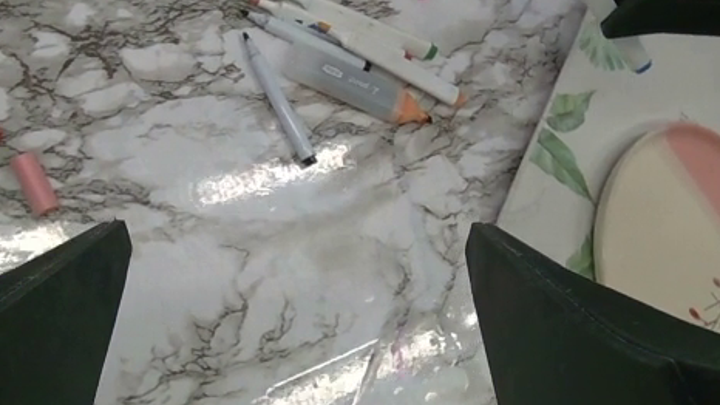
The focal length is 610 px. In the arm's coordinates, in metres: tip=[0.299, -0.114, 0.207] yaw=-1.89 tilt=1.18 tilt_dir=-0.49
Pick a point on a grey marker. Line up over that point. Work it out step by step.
Grey marker: at (292, 124)
Spot straight below the gripper: (177, 285)
Offset right in the image ≈ 0.059 m
Offset up in the image ≈ 0.093 m
Image right, in the arm's axes = (cos(yaw), sin(yaw)) = (cos(-1.89), sin(-1.89)) = (-0.314, -0.949)
Image up, in the arm's axes = (-sin(yaw), cos(yaw)) = (0.949, -0.314)
Move = offset right × image right + offset up × image up = 0.059 × (-0.314, -0.949) + 0.093 × (0.949, -0.314) = (0.070, -0.085) m
New position = tip + move = (0.299, -0.114) + (0.070, -0.085) = (0.369, -0.199) m
Length of the move = √(0.070² + (-0.085)²) = 0.110 m
Lined up to begin with (within 0.02 m)? 0.110 ≥ 0.02, so no
